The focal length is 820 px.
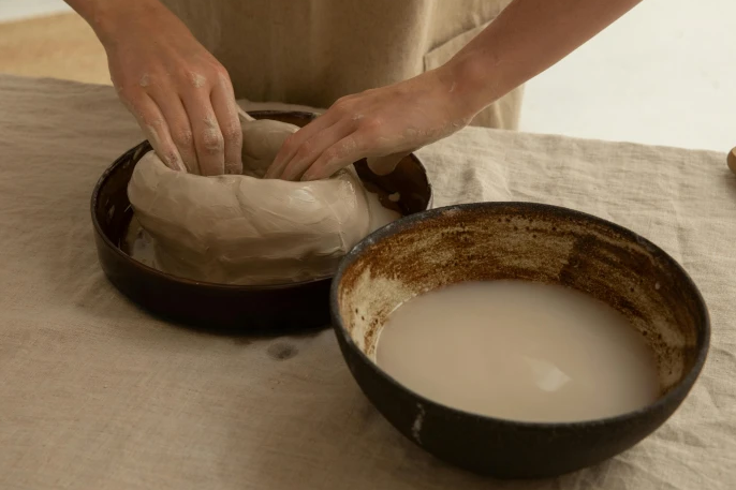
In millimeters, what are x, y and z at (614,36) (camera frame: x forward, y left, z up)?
(2429, -722, 610)

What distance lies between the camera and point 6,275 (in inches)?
29.9

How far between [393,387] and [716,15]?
2.29 m

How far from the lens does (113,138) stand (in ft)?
3.24

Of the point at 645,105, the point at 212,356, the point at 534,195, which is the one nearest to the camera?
the point at 212,356

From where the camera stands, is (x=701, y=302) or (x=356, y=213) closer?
(x=701, y=302)

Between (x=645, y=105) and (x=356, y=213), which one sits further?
(x=645, y=105)

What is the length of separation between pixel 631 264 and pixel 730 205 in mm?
304

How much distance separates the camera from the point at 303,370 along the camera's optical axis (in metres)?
0.66

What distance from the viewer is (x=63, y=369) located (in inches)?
25.8

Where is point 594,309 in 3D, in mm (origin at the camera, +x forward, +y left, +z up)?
(671, -185, -52)

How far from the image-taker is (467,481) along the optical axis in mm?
571

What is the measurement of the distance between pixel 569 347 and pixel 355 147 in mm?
253

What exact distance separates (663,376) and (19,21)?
1.88 meters

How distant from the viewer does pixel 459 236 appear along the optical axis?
2.26ft

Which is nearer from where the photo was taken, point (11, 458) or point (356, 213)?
point (11, 458)

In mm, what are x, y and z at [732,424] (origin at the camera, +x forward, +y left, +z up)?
(625, -276, -136)

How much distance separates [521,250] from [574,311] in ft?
0.22

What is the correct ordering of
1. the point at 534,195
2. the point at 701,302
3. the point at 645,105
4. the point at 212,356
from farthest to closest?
1. the point at 645,105
2. the point at 534,195
3. the point at 212,356
4. the point at 701,302

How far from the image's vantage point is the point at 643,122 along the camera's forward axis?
6.71 feet

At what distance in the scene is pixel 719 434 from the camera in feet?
2.02

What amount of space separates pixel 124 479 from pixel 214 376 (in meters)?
0.12

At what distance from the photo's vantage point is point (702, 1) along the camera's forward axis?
249 cm
